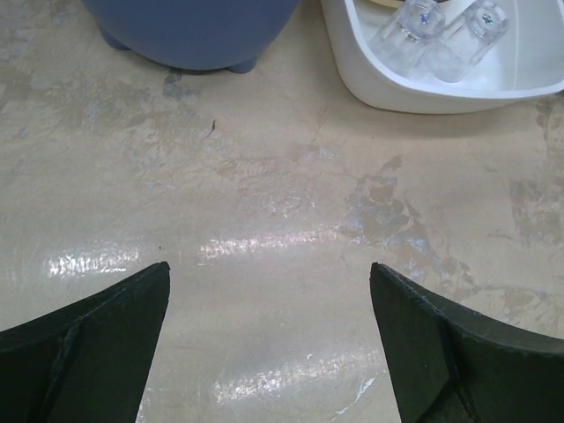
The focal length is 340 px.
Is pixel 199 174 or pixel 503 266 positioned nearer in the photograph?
pixel 199 174

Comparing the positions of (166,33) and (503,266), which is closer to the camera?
(166,33)

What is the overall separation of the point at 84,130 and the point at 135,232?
101mm

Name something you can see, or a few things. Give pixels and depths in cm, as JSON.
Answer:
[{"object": "blue bin", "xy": [189, 31], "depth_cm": 25.6}]

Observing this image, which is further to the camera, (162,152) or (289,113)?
(289,113)

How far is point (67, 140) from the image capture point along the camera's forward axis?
291 mm

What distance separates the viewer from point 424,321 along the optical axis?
0.300 feet

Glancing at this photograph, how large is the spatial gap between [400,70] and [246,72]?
0.167 metres

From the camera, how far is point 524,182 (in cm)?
41.5

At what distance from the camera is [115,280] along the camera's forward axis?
0.277 m

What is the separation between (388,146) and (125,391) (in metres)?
0.338

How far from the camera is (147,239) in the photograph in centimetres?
29.0

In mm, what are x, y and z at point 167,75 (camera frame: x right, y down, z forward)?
(-115, -133, 327)

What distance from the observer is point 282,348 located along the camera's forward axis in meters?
0.298

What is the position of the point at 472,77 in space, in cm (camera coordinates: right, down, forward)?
(23.2, -17.1, 42.7)

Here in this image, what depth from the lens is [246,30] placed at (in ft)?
0.891

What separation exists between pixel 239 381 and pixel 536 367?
0.271m

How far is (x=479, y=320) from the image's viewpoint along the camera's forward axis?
8.4 cm
